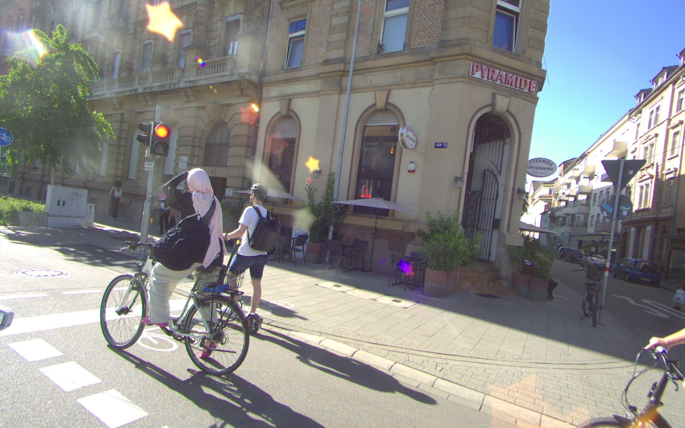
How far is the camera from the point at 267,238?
4587mm

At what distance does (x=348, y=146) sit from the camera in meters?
11.7

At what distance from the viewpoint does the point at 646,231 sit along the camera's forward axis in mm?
29263

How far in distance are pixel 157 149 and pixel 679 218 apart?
32.4 meters

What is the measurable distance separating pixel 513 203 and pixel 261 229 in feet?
27.6

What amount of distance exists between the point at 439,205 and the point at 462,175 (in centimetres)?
103

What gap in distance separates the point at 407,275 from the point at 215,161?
10975 mm

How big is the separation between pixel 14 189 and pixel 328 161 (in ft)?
95.5

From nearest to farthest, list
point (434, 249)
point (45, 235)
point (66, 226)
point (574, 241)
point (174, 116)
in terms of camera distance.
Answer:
point (434, 249), point (45, 235), point (66, 226), point (174, 116), point (574, 241)

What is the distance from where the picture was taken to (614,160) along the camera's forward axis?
8.17m

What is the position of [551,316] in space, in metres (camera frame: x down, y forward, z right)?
(2.05, 8.04, 4.73)

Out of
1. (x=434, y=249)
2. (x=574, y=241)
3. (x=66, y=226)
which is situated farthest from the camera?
(x=574, y=241)

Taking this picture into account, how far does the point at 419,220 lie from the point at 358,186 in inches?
98.5

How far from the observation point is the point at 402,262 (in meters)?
8.50

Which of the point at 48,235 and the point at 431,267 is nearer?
the point at 431,267

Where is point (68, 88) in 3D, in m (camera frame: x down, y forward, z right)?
(-4.87, 13.23, -10.36)

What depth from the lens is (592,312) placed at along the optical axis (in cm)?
826

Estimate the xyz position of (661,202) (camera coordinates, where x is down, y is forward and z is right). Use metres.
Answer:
(-1.56, 27.57, 24.89)

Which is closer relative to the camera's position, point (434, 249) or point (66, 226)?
point (434, 249)

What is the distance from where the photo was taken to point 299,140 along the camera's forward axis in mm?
12738

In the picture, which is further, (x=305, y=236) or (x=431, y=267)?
(x=305, y=236)

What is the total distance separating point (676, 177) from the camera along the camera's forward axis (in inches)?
1012

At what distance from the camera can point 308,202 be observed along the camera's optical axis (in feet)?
40.0
